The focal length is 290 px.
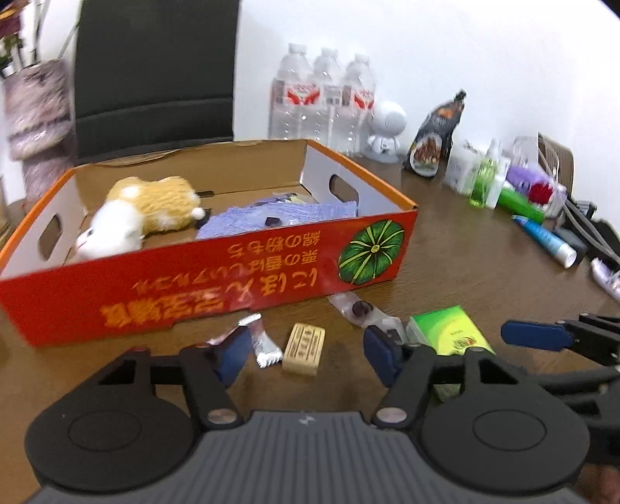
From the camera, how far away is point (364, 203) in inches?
11.10

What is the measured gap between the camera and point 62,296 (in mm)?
133

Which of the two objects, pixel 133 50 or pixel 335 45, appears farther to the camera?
pixel 335 45

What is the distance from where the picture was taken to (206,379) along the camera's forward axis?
76 mm

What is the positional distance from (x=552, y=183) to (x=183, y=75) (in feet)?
2.395

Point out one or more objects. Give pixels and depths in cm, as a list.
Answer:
- beige eraser-like block [304,348]: 17.6 cm
- green tissue pack [452,333]: 18.3 cm
- red cardboard box [217,283]: 17.9 cm
- purple packet [279,215]: 29.0 cm
- plush toy [143,213]: 24.7 cm

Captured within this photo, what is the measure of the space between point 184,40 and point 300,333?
40.9 cm

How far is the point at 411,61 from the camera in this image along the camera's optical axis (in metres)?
0.522

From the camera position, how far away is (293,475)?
4.2 centimetres

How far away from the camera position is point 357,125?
0.548 m

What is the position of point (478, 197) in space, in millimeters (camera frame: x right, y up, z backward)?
(306, 115, -449)

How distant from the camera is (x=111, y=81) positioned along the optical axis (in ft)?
0.922

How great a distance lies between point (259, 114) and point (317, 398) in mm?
517

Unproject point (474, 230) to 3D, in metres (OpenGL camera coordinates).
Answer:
(0.240, 0.044, -0.369)

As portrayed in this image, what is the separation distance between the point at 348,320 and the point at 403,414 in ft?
0.506

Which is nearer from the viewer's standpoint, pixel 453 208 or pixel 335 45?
pixel 453 208

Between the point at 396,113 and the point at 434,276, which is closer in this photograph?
the point at 434,276

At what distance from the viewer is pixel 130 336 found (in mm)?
176
